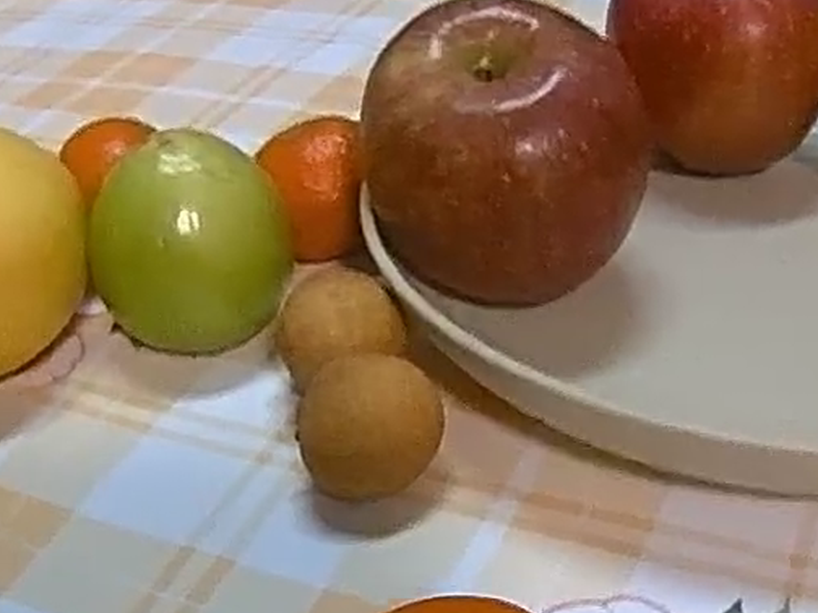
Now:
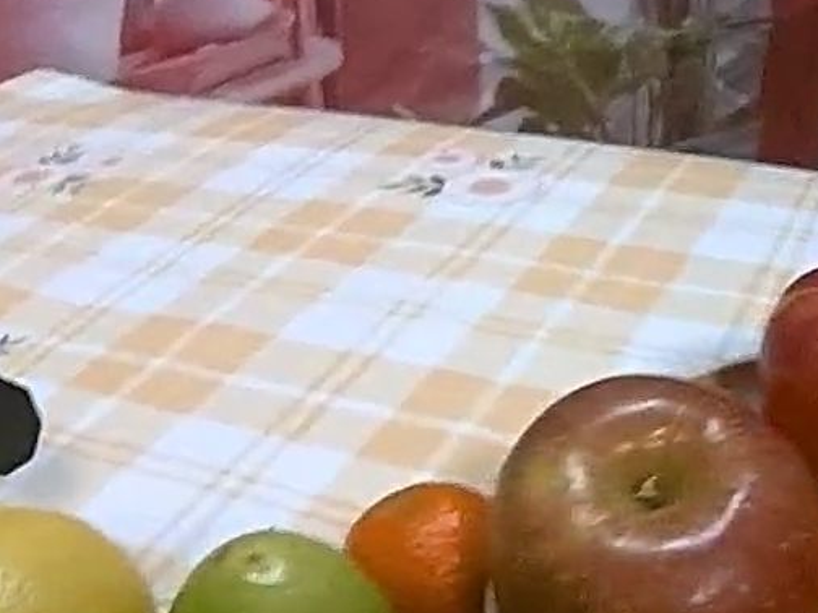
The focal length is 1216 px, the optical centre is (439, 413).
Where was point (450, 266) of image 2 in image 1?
[358, 7]
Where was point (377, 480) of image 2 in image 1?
hidden
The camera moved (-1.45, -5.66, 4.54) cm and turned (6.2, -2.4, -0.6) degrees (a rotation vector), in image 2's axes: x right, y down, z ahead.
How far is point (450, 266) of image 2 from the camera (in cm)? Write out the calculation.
In image 1: (358, 7)
Lens distortion: too large to triangulate
Depth by eye ~ 41.7 cm
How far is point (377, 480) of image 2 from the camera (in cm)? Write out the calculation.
In image 1: hidden, so can't triangulate
Depth by eye ~ 31.1 cm
